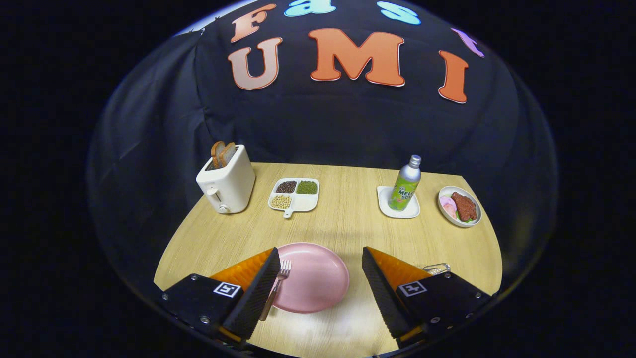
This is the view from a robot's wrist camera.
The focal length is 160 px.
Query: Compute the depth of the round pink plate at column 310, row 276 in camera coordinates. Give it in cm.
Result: Around 30.3 centimetres.
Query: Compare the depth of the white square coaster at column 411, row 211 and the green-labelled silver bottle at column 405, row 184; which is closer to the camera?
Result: The green-labelled silver bottle.
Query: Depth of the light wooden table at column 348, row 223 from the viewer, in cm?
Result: Around 42.8 centimetres.
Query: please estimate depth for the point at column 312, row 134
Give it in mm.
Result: Around 712 millimetres.
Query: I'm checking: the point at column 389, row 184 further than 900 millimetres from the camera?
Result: No.
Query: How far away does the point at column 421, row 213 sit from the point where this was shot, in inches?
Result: Around 17.1 inches.
